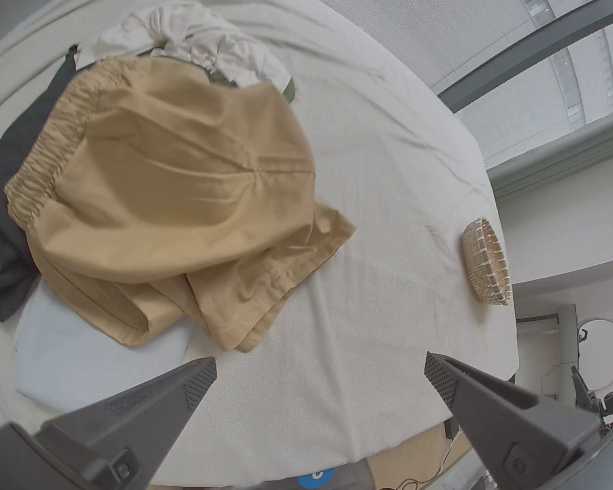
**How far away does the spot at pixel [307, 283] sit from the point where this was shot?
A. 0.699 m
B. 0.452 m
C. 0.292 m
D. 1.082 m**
C. 0.292 m

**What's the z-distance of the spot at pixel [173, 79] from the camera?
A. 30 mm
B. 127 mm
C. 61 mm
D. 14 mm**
B. 127 mm

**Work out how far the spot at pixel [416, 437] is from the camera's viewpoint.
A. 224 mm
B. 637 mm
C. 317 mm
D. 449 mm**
C. 317 mm

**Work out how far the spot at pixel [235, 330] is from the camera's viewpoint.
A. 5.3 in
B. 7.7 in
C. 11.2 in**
B. 7.7 in

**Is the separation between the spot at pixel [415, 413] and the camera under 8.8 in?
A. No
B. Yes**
A. No

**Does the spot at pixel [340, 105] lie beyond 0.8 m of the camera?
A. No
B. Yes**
A. No

